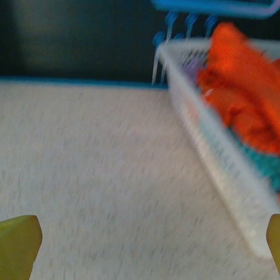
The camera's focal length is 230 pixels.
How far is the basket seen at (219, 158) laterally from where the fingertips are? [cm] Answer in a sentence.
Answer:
I need to move sideways to line up with the basket seen at (219, 158), and the move is 7.7 centimeters to the right.
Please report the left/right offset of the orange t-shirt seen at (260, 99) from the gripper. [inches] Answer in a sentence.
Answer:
To be in line with the orange t-shirt seen at (260, 99), the fingertips should slide 4.8 inches to the right.
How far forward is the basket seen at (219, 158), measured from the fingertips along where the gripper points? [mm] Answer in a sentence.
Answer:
Along the gripper's pointing direction, the basket seen at (219, 158) lies ahead of the fingertips by 158 millimeters.
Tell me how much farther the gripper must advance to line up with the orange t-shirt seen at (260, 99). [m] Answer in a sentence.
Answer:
Ignoring sideways offset, the orange t-shirt seen at (260, 99) is ahead of the fingertips along the gripper's pointing direction by 0.184 meters.
